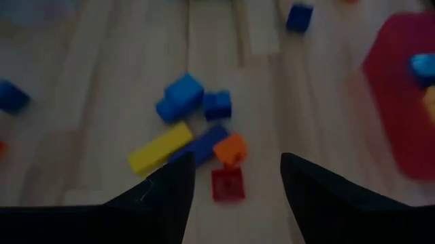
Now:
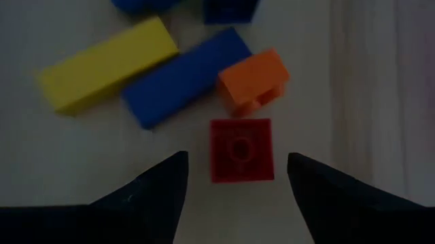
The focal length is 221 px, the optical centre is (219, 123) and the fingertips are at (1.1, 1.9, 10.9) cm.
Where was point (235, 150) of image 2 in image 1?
[225, 185]
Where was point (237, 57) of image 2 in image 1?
[221, 138]
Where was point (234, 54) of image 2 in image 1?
[220, 136]
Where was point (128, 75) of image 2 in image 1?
[170, 152]
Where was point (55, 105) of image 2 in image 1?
[137, 169]
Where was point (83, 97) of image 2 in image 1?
[149, 164]
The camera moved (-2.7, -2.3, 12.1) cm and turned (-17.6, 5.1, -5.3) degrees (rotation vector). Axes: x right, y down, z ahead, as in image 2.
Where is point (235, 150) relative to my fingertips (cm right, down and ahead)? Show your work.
Same point in image 1: (225, 185)
Lens distortion: small
Corrected for the turn = (225, 185) rotated by (17.6, -5.1, 5.3) degrees = (203, 115)
Shift in y = 115 - 150 = -35 px
Pixels from centre = 115 - 123 = -8 px
Depth = (focal length × move down - pixels from centre × move ahead) / shift = (221 × (-2.3) - (-8) × 12.1) / (-35) = (-508.3 - (-96.8)) / (-35) = -411.5 / (-35) = 11.8 cm
Right of the camera = (x - centre x) × depth / focal length = (235 - 219) × 11.8 / 221 = 0.9 cm
Down from the camera = (y - centre y) × depth / focal length = (150 - 123) × 11.8 / 221 = 1.4 cm
From the fingertips = (right, down, depth) - fingertips = (0.9, 1.4, 11.8) - (1.1, 1.9, 10.9) = (-0.2, -0.5, 0.9) cm
Would the fingertips close on that exact spot? maybe
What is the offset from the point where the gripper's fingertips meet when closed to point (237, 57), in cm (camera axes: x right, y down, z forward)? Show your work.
Same point in image 1: (221, 138)
Lens distortion: small
Corrected for the turn = (221, 138) rotated by (17.6, -5.1, 5.3) degrees = (203, 68)
Shift in x = 203 - 237 = -34 px
Pixels from centre = 203 - 219 = -16 px
Depth = (focal length × move right - pixels from centre × move ahead) / shift = (221 × (-2.7) - (-16) × 12.1) / (-34) = (-596.7 - (-193.6)) / (-34) = -403.1 / (-34) = 11.9 cm
Right of the camera = (x - centre x) × depth / focal length = (237 - 219) × 11.9 / 221 = 1.0 cm
Down from the camera = (y - centre y) × depth / focal length = (57 - 123) × 11.9 / 221 = -3.6 cm
From the fingertips = (right, down, depth) - fingertips = (1.0, -3.6, 11.9) - (1.1, 1.9, 10.9) = (-0.1, -5.5, 1.0) cm
Would the fingertips close on that exact spot? no
